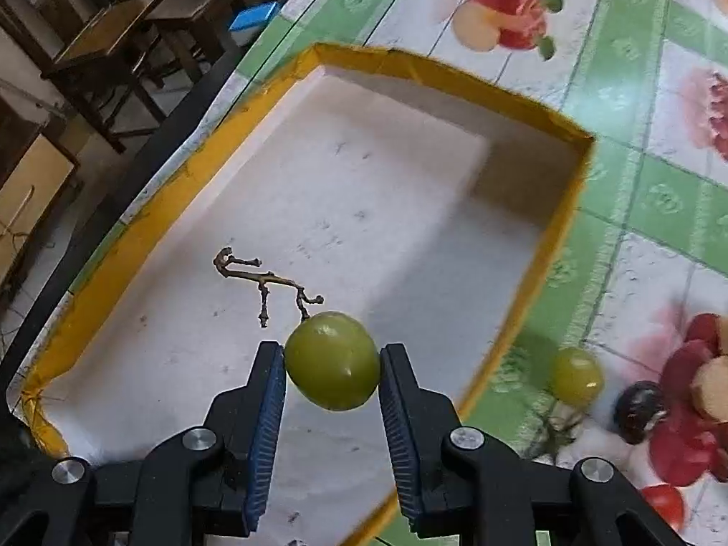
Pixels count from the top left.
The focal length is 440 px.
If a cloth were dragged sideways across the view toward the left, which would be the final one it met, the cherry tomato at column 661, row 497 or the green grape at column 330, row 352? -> the green grape
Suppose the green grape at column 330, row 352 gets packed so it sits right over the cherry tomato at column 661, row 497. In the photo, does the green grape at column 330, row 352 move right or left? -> right
